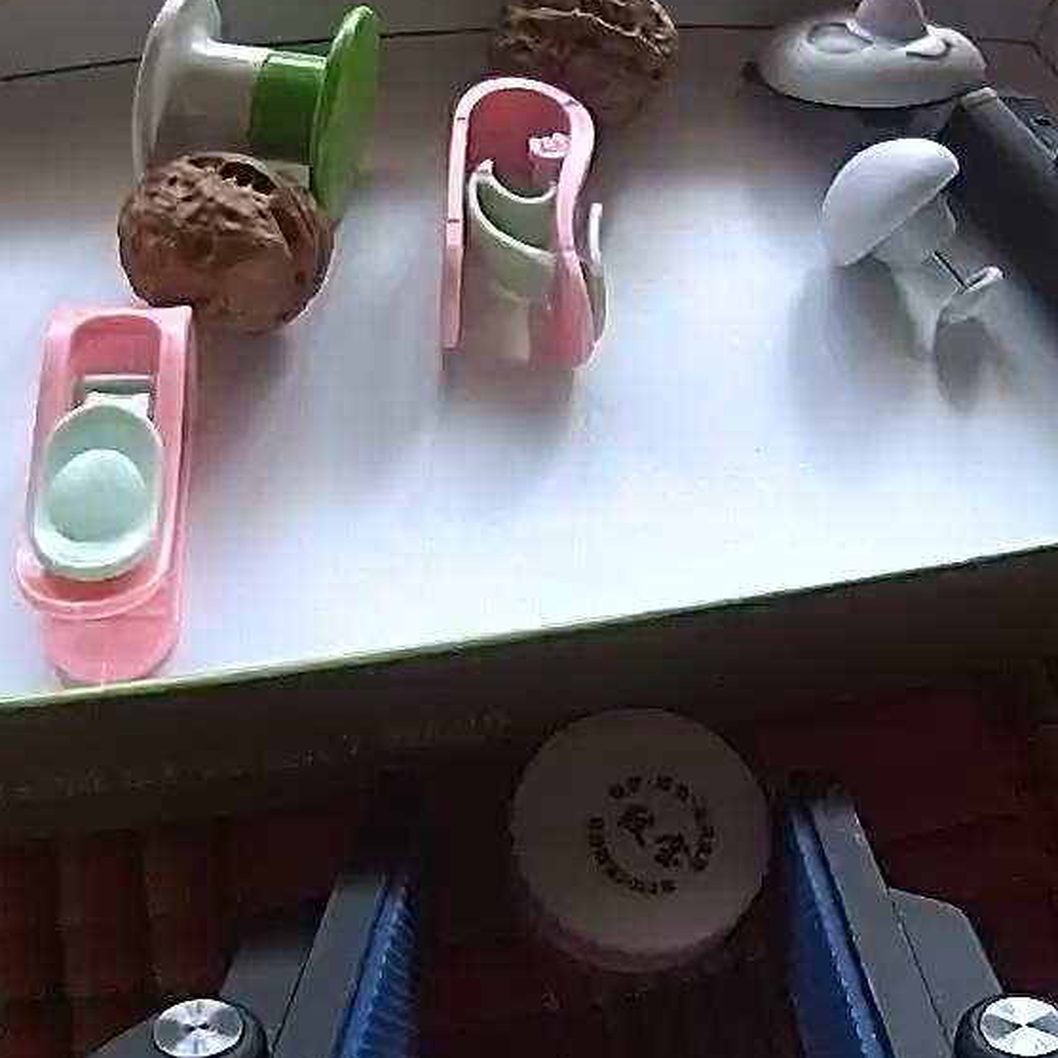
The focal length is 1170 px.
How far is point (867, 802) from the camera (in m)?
0.138
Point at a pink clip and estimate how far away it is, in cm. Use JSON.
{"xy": [111, 411], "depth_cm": 12.3}
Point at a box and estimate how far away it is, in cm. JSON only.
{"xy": [755, 506], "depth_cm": 15.9}
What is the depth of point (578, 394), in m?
0.165
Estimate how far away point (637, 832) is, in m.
0.113
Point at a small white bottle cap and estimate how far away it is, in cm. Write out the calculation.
Pixel: (639, 831)
Edge pixels: (511, 842), (768, 842)
Apparent size = 768 − 511 = 257 px
Actual size ≈ 2.6 cm
Depth = focal length × actual size ÷ apparent size = 1170 × 2.6 ÷ 257 = 11.8 cm
